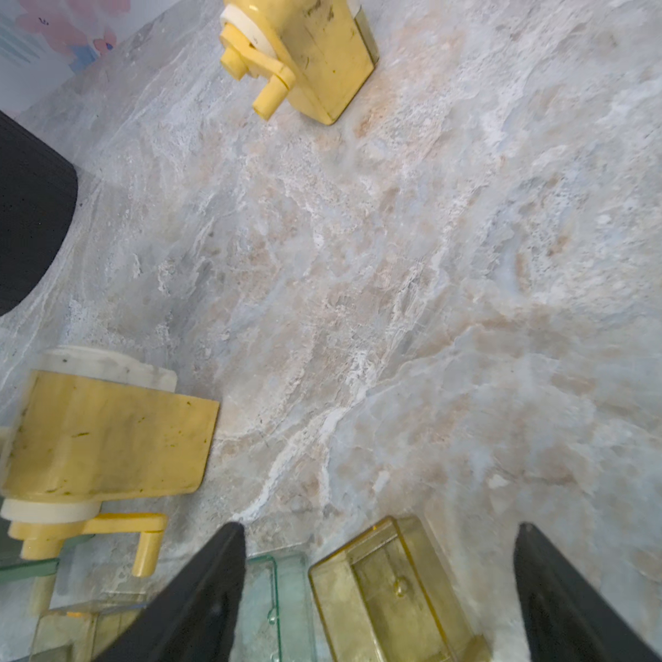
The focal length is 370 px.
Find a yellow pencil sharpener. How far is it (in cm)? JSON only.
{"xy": [303, 44], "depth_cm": 21.8}
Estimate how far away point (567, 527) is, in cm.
14.7
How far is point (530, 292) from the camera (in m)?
0.179
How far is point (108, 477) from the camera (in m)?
0.174
